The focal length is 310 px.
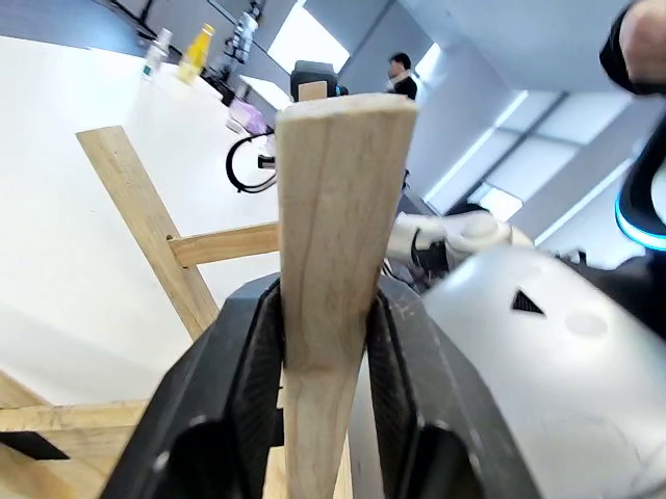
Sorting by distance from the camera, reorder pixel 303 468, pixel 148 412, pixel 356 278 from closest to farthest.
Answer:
1. pixel 148 412
2. pixel 356 278
3. pixel 303 468

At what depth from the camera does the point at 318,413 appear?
99mm

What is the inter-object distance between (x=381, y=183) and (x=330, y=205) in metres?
0.012

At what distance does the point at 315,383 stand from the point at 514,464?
57 mm

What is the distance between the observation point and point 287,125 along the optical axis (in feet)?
0.202

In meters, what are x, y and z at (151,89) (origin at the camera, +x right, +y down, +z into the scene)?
(-0.468, -0.455, 0.816)

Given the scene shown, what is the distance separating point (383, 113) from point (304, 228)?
1.10 inches

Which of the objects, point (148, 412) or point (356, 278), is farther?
point (356, 278)

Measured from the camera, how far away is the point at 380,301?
0.255 ft

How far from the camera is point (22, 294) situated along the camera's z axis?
0.894 ft

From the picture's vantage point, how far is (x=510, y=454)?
0.047 m

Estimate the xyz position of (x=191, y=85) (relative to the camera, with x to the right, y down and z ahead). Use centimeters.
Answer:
(-48.5, -62.3, 109.3)

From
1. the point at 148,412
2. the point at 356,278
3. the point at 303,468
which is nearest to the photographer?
the point at 148,412

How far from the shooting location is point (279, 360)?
3.26 inches

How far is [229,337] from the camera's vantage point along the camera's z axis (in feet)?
0.210

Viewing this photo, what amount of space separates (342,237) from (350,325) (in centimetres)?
2.5

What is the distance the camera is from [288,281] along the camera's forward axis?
0.076 metres

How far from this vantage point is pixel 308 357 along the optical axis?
0.088 m

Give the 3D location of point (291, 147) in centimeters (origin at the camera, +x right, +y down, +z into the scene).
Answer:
(-0.8, -2.4, 6.3)

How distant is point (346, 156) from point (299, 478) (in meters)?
0.113

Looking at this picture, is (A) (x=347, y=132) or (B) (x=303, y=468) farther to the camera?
(B) (x=303, y=468)

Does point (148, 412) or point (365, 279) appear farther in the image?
point (365, 279)
